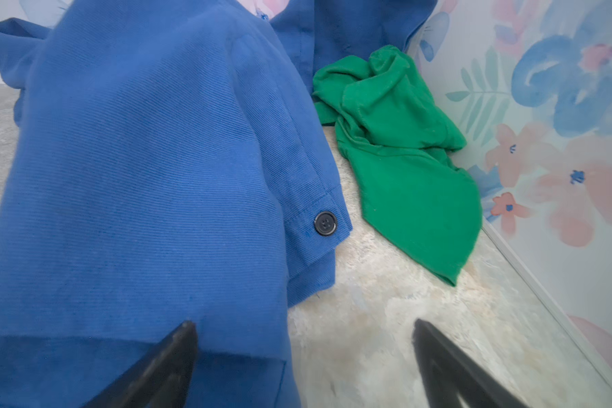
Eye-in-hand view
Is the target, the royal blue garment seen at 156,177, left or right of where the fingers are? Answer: Left, judging by the image.
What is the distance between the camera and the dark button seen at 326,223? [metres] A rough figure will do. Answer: Approximately 0.19 m.
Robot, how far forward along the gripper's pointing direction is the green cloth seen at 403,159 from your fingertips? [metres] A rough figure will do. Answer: That'd be 0.20 m.
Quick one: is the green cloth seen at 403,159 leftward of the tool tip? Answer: No.
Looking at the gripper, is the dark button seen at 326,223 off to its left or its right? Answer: My answer: right.
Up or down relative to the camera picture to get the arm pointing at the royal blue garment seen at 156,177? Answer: Nudge it up.
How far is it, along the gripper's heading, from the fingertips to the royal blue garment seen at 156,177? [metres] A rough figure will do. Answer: I'd say 0.05 m.
